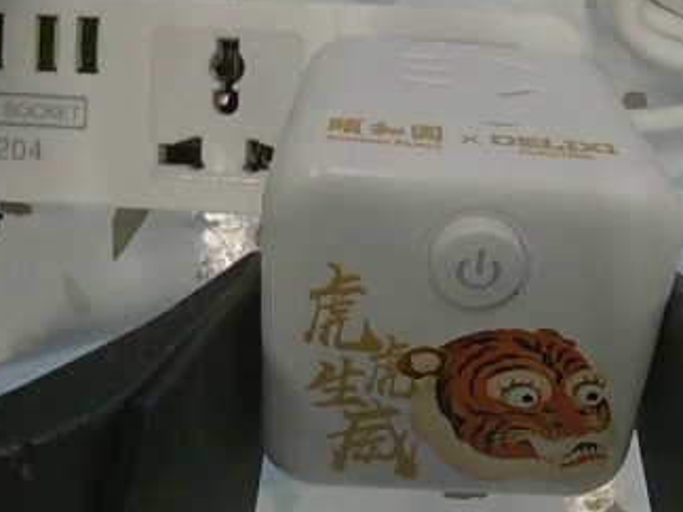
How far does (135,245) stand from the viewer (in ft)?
0.755

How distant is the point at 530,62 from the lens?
135mm

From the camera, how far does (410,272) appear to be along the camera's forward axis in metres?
0.109

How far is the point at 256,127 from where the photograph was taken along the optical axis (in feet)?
0.622

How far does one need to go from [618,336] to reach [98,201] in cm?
13.0

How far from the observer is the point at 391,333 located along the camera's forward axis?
11.4cm

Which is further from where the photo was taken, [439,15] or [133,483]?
[439,15]

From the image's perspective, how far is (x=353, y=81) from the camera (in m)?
0.128

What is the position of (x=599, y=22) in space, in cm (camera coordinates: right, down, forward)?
(6.6, -6.0, 20.3)

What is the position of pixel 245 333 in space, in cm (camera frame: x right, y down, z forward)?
(-1.3, 1.1, 12.5)

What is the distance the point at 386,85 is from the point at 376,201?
2.9 cm

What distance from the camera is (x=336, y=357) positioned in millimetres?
116

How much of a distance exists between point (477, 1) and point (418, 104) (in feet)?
0.324

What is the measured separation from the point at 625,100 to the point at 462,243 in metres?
0.122

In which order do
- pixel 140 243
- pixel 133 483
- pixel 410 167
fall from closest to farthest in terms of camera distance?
1. pixel 133 483
2. pixel 410 167
3. pixel 140 243

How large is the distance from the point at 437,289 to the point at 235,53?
9.9cm

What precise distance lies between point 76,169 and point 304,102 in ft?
0.296

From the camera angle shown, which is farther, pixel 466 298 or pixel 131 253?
pixel 131 253

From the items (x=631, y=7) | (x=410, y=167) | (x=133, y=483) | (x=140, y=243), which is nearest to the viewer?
(x=133, y=483)

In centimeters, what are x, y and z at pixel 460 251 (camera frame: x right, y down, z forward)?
(1.5, -0.1, 10.6)

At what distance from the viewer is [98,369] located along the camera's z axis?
0.098 meters

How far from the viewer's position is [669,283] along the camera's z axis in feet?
0.359

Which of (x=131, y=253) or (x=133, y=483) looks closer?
(x=133, y=483)
